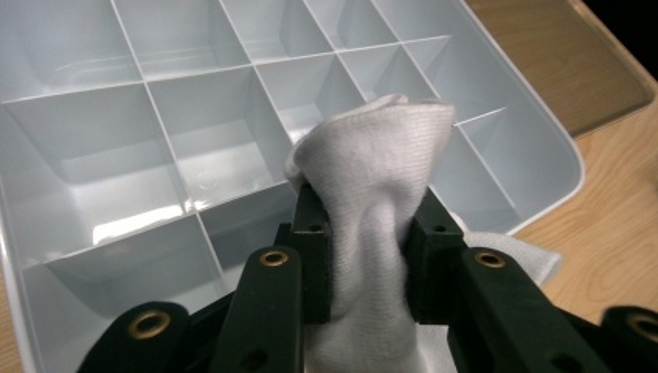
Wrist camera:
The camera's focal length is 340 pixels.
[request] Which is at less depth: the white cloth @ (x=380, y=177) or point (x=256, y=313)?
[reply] Point (x=256, y=313).
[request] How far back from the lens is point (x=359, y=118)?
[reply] 9.1 centimeters.
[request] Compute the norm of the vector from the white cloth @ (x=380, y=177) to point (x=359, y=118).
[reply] 1.7 centimeters.
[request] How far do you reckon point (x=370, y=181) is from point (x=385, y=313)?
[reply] 3.6 centimeters.
